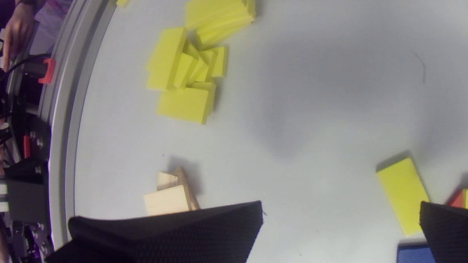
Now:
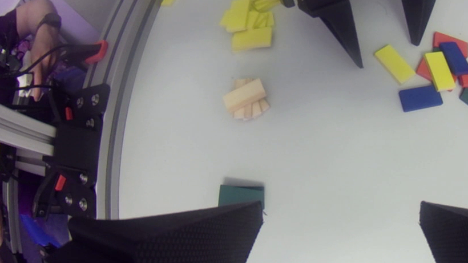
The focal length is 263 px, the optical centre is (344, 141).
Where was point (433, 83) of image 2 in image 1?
hidden
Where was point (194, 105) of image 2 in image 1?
[127, 177]
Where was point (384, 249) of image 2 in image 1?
out of view
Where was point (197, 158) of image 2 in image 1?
hidden
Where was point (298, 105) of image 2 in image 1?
hidden
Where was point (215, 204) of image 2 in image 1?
out of view
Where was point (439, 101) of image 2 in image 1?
out of view
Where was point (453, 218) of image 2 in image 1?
on the gripper
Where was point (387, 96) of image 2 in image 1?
[377, 249]
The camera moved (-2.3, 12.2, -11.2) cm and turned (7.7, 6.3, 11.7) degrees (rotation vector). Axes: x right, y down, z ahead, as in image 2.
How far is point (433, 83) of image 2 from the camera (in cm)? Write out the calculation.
Same point in image 1: hidden, so can't triangulate
Estimated depth ≈ 25.1 cm
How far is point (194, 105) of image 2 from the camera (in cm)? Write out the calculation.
Same point in image 1: (127, 177)
Lens distortion: too large to triangulate
Estimated depth ≈ 24.1 cm
